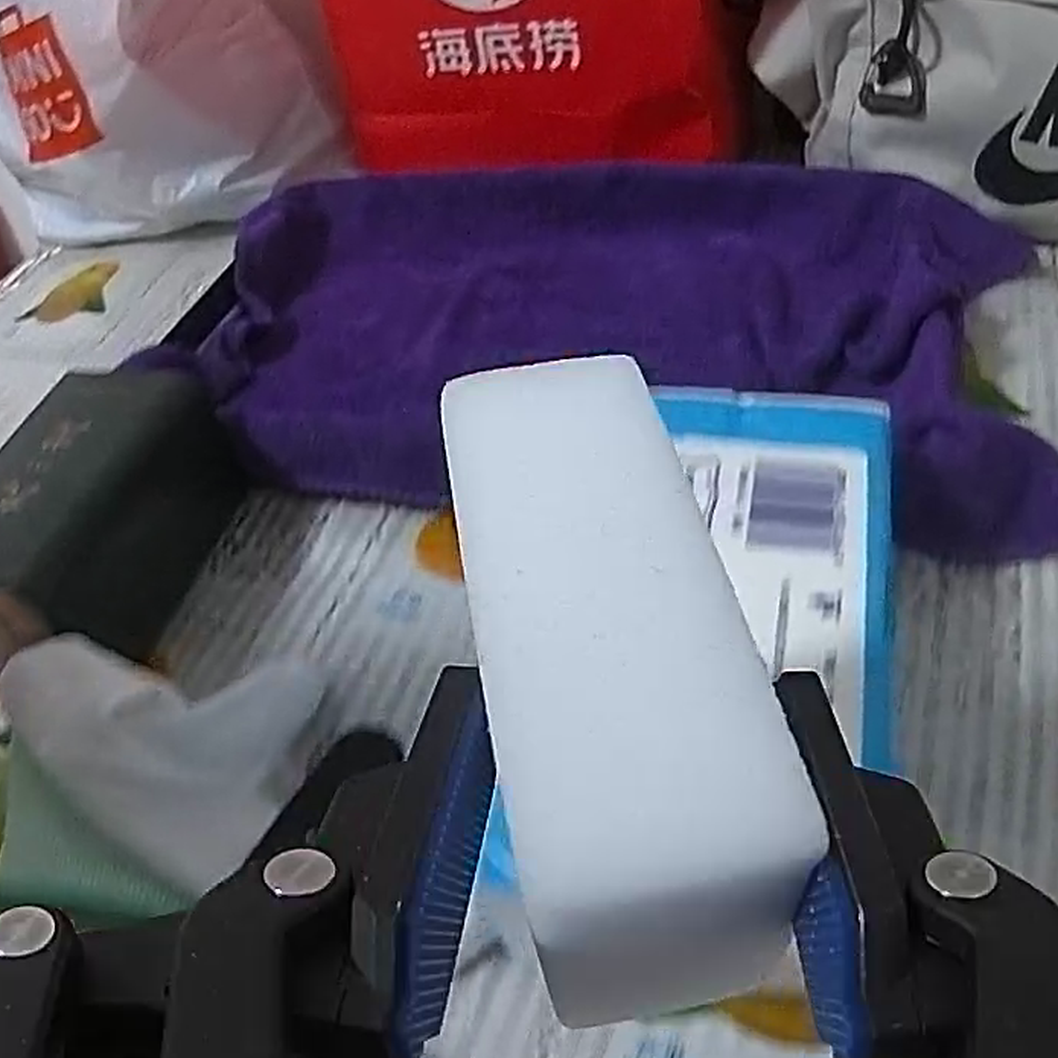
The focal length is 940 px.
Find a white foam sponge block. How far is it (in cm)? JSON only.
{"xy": [666, 813], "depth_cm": 8.7}
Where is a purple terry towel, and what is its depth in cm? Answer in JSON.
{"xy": [732, 276], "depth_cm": 42.6}
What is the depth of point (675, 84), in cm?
45.9
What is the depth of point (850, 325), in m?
0.385
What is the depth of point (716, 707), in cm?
9.6
